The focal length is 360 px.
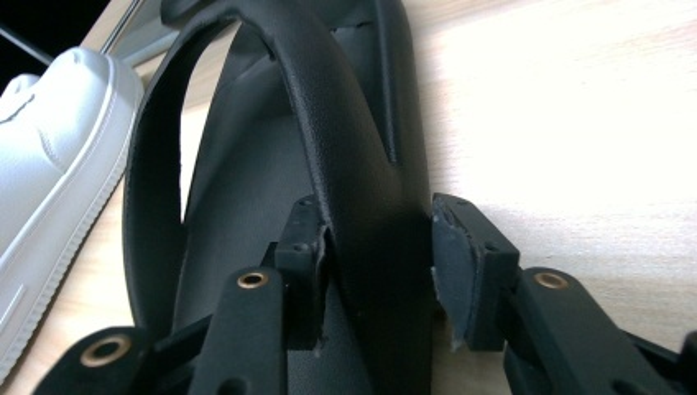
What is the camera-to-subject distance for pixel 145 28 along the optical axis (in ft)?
1.290

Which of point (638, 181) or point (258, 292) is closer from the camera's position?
point (258, 292)

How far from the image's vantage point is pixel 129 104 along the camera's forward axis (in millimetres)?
281

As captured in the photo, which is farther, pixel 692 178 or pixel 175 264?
pixel 175 264

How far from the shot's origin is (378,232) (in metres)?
0.089

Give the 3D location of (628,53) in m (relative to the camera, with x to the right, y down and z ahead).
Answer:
(0.093, -0.048, 0.117)

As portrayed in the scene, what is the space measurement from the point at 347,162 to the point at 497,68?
0.089 metres

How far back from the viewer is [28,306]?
21.8 centimetres

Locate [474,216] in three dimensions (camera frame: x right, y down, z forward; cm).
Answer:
(3.0, 0.4, 8.3)

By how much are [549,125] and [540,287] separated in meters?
0.075

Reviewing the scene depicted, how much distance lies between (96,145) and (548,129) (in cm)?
28.1

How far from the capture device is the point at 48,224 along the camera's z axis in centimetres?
22.8

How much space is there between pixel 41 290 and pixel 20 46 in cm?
30.3

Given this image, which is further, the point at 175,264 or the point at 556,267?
the point at 175,264

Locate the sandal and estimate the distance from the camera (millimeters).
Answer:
(362, 148), 93 millimeters

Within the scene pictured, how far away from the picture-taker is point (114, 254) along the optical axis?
0.221m

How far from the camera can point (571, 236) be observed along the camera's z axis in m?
0.101

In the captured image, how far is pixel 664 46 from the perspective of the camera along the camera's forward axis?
0.368ft
